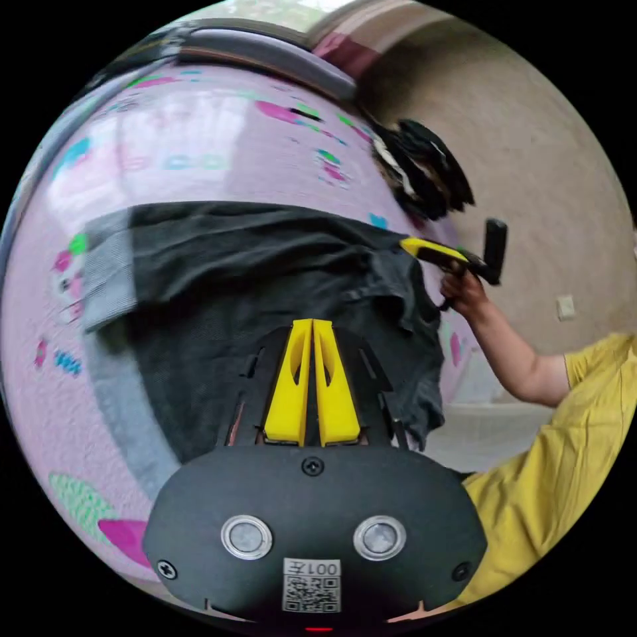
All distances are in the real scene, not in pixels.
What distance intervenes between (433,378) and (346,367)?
0.397 meters

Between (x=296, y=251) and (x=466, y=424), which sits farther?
(x=466, y=424)

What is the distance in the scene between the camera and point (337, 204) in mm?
318

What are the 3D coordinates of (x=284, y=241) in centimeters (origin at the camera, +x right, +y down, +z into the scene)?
(-4.6, -10.4, 21.9)

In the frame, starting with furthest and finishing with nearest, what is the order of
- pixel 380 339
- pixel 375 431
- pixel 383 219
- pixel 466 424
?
pixel 466 424
pixel 383 219
pixel 380 339
pixel 375 431

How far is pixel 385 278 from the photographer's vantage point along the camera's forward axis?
288 mm

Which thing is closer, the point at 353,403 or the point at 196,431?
the point at 353,403

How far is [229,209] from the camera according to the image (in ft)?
0.593

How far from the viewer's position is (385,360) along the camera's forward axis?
296 mm

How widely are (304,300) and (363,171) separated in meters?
0.497

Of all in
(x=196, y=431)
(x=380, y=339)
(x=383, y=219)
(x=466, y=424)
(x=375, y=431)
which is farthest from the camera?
(x=466, y=424)

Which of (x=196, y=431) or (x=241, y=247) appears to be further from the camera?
(x=241, y=247)

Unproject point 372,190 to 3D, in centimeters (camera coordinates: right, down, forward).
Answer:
(14.3, -37.3, 43.4)

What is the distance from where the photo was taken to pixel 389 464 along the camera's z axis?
4.6 centimetres

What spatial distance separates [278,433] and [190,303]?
150mm

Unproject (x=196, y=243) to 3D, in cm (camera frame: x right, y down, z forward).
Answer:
(-12.4, -8.0, 15.2)

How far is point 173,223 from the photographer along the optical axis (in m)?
0.139

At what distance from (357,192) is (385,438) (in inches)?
19.19

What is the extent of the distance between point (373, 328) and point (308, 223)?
7.36 inches

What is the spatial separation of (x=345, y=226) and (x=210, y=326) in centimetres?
26.1

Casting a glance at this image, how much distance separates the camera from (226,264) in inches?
6.53

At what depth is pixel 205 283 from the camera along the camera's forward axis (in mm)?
156

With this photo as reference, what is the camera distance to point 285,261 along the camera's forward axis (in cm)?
21.1
